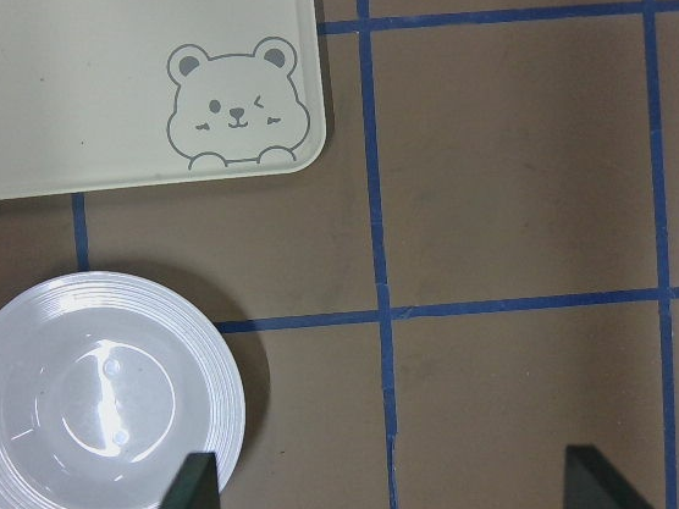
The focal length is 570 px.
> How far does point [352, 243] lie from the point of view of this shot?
472 mm, roughly.
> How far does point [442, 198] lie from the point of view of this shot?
471 mm, roughly.
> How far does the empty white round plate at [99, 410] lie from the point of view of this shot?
472 mm, roughly.
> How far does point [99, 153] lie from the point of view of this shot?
465 mm, roughly.
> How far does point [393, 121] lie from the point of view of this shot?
468 mm, roughly.
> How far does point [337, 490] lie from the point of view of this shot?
483 mm, roughly.
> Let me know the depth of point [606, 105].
It's 468 mm away.
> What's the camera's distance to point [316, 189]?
Point [316, 189] sits about 470 mm away.
